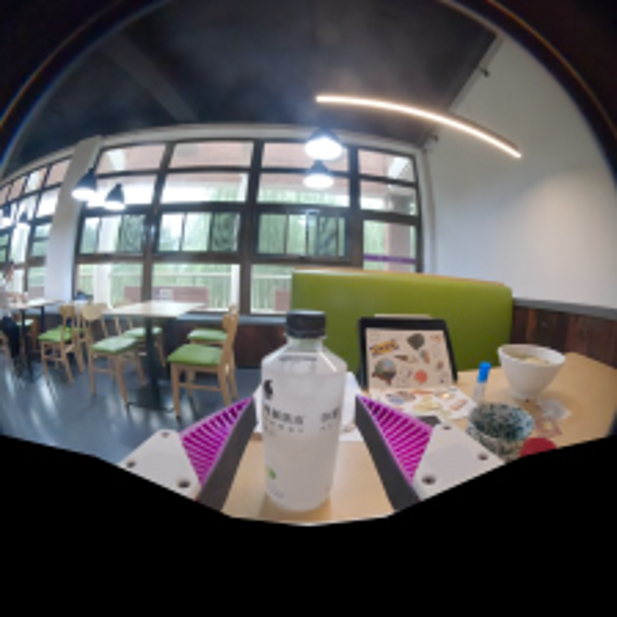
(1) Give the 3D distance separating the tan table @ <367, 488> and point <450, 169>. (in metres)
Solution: 3.05 m
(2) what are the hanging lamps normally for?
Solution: They're used to light up the room.
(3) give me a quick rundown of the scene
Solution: It's a dining area with wooden tables, chairs with green seats and a wall of large windows. The gripper is around a clear bottle on the near table, with a sticker-covered panel, a white bowl and a few small items to the right. A green bench back sits behind the table and lamps hang from the dark ceiling.
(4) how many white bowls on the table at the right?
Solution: There is one white bowl on the right side of the table.
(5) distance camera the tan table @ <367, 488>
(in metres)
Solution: 0.20 m
